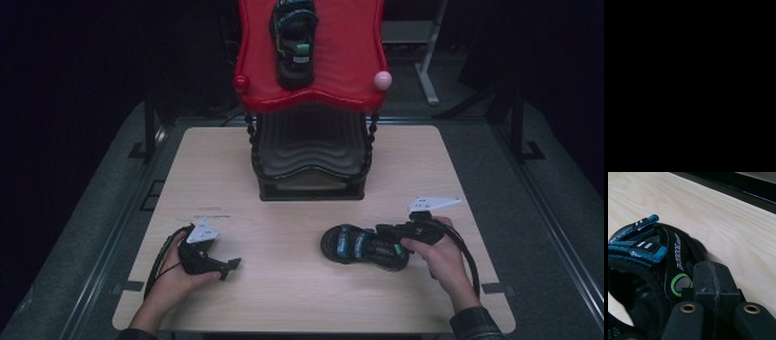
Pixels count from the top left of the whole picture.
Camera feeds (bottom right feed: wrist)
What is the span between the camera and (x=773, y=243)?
183 millimetres

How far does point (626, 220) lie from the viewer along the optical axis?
0.27 metres

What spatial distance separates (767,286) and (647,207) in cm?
19.7

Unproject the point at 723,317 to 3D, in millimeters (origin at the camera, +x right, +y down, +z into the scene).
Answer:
(13, 25, 77)

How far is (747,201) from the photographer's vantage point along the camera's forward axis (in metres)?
0.23

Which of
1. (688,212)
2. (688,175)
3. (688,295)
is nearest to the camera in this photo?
(688,295)

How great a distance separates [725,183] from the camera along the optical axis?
24.2 centimetres

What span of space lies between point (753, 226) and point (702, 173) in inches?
4.75

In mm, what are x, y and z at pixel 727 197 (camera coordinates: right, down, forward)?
(45, -73, 243)

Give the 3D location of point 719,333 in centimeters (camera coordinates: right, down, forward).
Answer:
(1.2, 3.2, 7.9)

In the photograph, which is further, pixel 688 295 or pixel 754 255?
pixel 754 255

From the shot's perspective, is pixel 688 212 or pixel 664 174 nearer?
pixel 688 212

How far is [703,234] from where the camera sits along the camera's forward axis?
214mm

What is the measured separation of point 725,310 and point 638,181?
12.50 inches

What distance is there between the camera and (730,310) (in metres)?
0.08

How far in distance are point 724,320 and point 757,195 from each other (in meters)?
0.17

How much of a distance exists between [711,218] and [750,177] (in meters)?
0.07

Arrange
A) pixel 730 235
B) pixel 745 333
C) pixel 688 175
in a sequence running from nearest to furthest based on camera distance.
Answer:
pixel 745 333
pixel 730 235
pixel 688 175

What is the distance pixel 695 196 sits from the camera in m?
0.26

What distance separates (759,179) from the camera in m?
0.23

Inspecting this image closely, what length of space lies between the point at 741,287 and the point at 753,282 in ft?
0.03

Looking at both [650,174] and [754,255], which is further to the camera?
[650,174]

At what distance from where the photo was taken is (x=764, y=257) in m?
0.18
